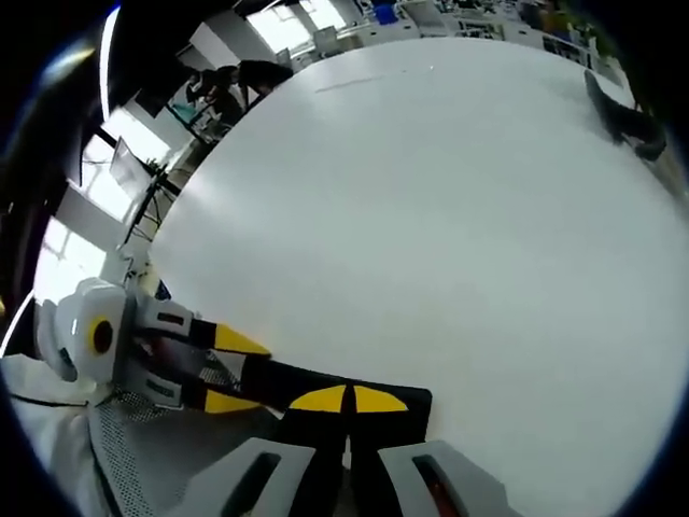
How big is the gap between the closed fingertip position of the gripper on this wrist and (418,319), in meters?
0.05

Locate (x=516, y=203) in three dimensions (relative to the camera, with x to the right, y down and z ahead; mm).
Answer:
(137, -60, 137)

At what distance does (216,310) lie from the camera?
0.769 feet

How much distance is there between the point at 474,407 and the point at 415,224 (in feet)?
0.46

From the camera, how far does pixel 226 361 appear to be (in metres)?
0.19

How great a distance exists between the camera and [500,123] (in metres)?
0.17

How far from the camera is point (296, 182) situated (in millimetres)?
263

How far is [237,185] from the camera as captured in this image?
348mm

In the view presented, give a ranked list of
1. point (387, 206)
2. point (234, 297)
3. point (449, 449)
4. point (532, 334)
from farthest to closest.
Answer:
point (234, 297) → point (387, 206) → point (532, 334) → point (449, 449)

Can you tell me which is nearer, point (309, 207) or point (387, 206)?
point (387, 206)

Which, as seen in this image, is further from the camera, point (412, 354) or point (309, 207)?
point (309, 207)

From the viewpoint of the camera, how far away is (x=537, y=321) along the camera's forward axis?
4.09 inches

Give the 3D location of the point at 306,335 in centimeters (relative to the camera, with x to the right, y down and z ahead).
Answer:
(-3.1, 4.5, 17.2)

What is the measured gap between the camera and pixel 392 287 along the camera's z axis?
0.16 m

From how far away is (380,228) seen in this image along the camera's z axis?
0.595 feet

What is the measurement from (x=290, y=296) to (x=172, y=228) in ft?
1.67

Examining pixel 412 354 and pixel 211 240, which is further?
pixel 211 240

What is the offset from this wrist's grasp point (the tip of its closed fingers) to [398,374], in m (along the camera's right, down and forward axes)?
(0.023, 0.006, 0.005)

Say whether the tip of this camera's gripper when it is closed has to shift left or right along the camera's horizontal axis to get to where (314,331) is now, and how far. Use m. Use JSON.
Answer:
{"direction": "left", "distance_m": 0.035}

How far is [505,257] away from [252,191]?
13.11 inches

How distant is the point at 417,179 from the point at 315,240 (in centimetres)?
11.0

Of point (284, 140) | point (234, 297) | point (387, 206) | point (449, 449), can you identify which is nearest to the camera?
point (449, 449)

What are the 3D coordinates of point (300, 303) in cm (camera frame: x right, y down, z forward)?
(-3.7, 2.1, 18.6)

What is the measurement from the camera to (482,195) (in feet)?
0.50

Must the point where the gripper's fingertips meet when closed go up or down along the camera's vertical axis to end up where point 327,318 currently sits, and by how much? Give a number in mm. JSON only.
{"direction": "up", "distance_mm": 25}

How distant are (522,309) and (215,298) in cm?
30.2

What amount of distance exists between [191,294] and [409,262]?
302mm
